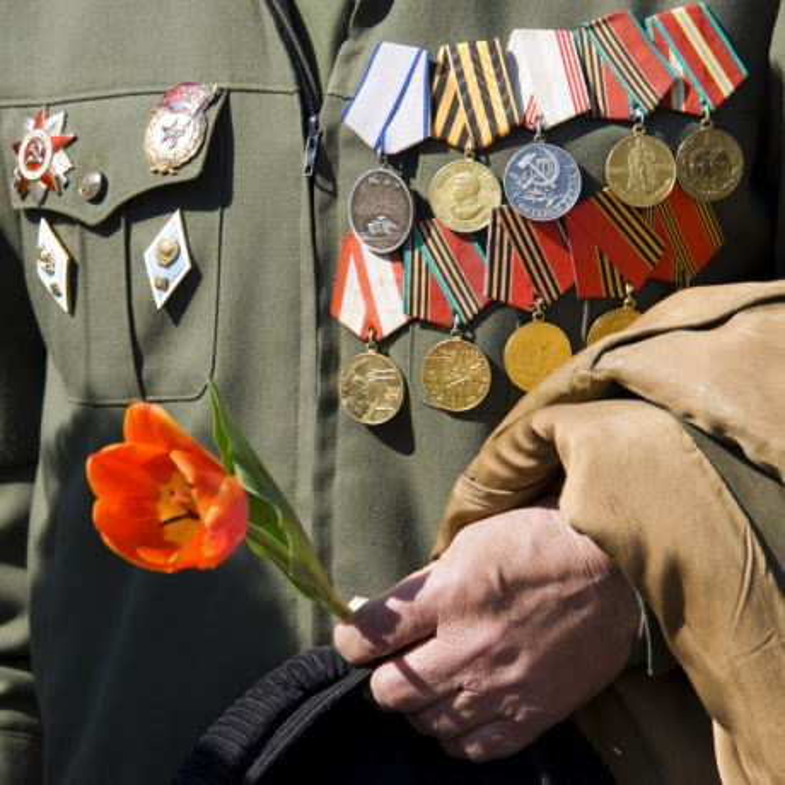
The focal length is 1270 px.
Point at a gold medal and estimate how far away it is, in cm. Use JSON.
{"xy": [371, 386], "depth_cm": 55.3}
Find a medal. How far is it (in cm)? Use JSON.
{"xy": [388, 135], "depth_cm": 54.6}
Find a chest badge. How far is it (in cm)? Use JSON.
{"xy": [41, 157], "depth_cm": 61.0}
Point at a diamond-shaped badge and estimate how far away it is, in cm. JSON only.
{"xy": [168, 260], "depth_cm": 57.9}
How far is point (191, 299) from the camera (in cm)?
58.1
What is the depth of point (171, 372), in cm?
58.9
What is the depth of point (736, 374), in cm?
45.3
